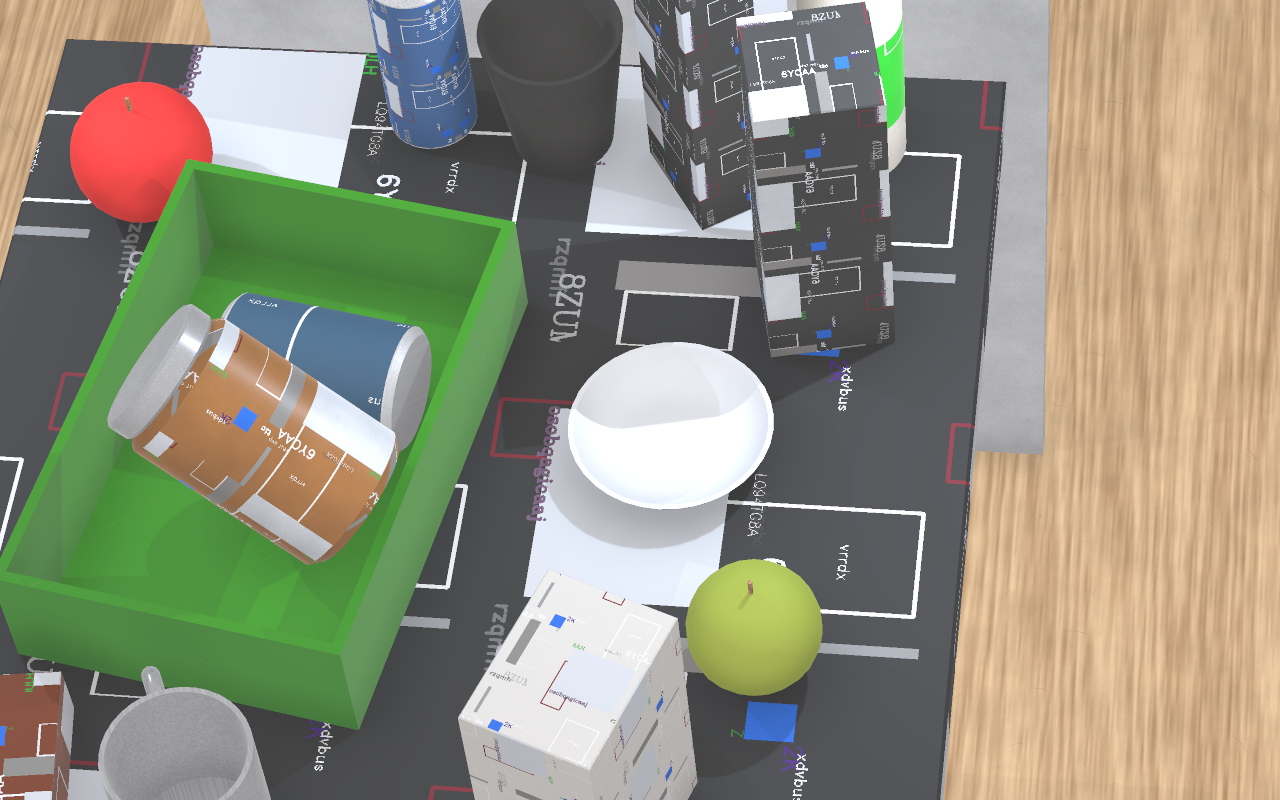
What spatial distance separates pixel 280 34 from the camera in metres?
2.864

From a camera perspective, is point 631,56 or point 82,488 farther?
point 631,56

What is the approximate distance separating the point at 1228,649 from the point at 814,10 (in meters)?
1.037

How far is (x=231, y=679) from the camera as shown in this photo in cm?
215.1

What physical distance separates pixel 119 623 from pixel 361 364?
7.85 inches

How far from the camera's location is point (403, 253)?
2306 mm

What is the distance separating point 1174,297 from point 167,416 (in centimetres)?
135.8

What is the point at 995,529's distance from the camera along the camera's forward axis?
3126mm

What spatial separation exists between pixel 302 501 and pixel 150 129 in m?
0.327

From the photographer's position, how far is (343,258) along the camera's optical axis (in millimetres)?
2328

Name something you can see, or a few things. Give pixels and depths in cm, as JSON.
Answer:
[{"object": "bowl", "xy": [670, 425], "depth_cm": 225.5}, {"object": "jar", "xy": [254, 434], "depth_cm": 208.3}]

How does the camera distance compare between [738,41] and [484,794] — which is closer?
[484,794]

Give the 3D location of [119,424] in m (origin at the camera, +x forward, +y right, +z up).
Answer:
(2.090, -0.273, -0.013)

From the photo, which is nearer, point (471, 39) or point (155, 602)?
point (155, 602)

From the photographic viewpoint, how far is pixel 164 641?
213.9cm

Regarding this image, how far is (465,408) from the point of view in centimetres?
223.5

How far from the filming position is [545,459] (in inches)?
88.67

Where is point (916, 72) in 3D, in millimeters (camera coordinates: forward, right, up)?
(2811, 195, 231)
